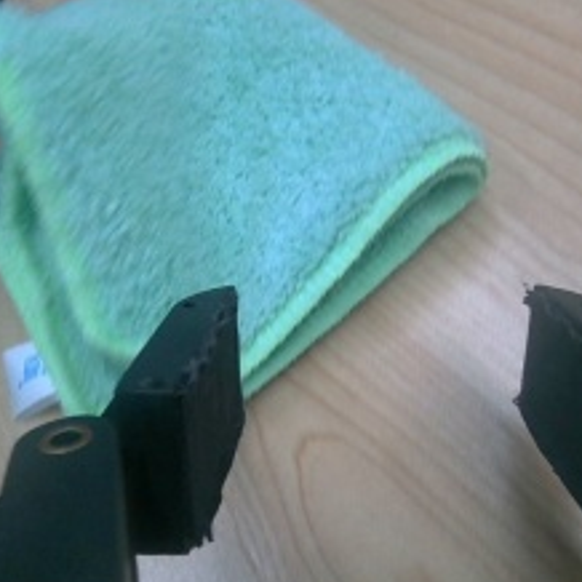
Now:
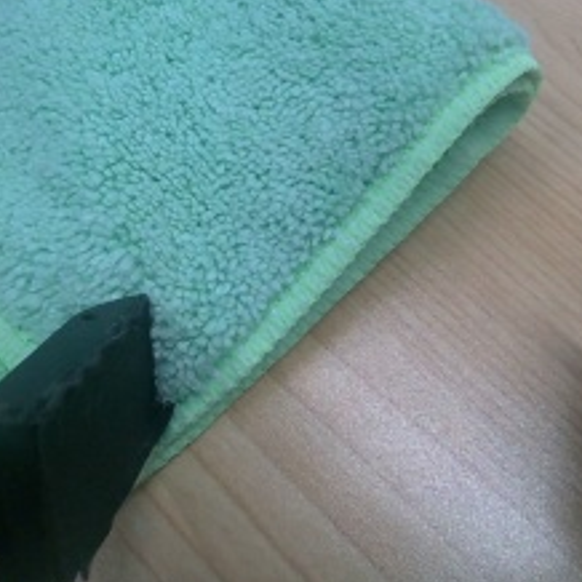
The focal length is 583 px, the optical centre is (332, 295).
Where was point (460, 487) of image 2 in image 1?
out of view
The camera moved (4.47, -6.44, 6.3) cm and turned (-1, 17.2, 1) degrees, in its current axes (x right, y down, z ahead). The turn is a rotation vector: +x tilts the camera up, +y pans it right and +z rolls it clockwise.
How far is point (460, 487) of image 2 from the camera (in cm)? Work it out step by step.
Match in image 1: out of view, so can't triangulate
Depth by eye ≈ 9.7 cm
